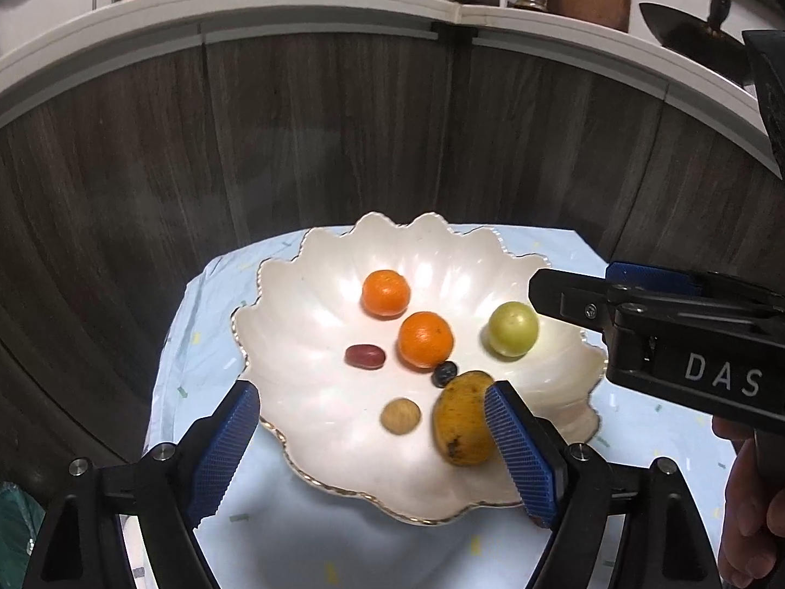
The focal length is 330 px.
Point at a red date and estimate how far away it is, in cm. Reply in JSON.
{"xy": [365, 356], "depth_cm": 26.4}
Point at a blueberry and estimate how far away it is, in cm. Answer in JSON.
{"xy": [444, 374], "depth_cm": 25.1}
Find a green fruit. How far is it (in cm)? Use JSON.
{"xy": [513, 329], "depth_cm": 25.7}
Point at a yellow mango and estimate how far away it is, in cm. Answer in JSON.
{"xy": [460, 418], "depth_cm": 20.4}
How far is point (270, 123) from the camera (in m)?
0.376
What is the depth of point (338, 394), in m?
0.252
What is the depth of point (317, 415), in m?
0.230
